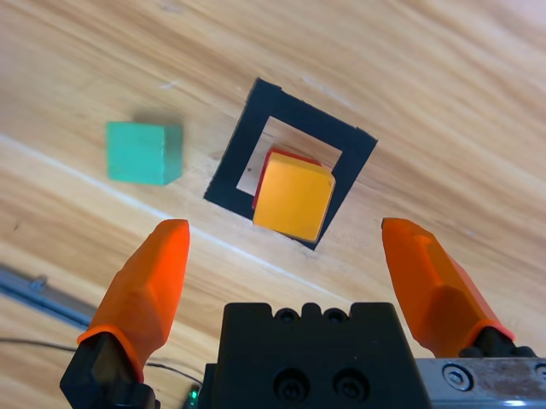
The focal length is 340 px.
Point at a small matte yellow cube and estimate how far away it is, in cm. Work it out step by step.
Location: (296, 189)
Opposite edges: (261, 187), (327, 207)
Size in the image = √((327 - 261)² + (207 - 187)²) = 69 px
Physical size ≈ 3.9 cm
Distance = focal length × physical size / size in the image = 340 × 3.9 / 69 = 19.2 cm
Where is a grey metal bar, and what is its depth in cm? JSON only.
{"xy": [32, 291], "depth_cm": 29.1}
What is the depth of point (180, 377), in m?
0.323
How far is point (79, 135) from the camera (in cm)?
26.4
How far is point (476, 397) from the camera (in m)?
0.070
